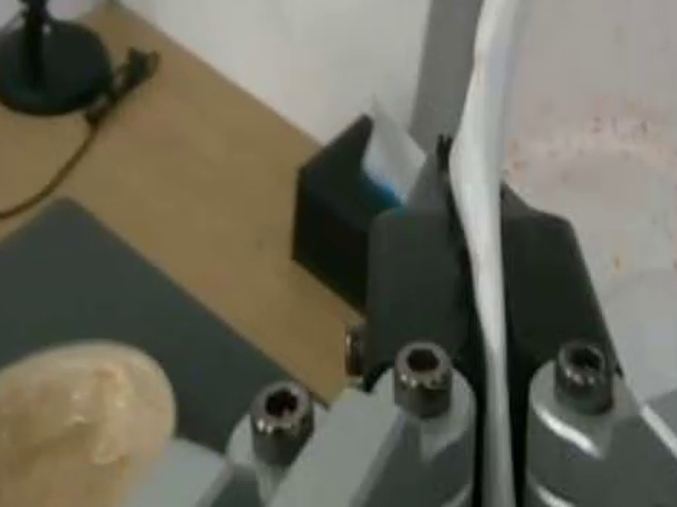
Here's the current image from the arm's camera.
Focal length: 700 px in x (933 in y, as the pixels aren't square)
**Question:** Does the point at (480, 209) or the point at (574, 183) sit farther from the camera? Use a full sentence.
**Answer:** Of the point at (480, 209) and the point at (574, 183), the more remote from the camera is the point at (574, 183).

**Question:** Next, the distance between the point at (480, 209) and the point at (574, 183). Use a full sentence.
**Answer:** As the crow flies, the point at (480, 209) to the point at (574, 183) is 96 mm.

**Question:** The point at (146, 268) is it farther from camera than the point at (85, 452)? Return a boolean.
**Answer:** true

